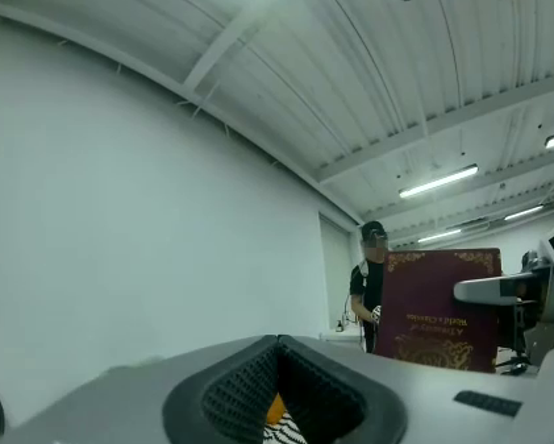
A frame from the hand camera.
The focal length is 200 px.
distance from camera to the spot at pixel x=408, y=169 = 2.83 metres
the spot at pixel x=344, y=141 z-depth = 2.36 metres
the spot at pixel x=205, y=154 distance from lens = 1.66 metres
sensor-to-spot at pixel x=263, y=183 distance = 2.17 metres
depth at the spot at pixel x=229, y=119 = 1.75 metres
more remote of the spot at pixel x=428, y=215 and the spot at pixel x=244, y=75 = The spot at pixel x=428, y=215
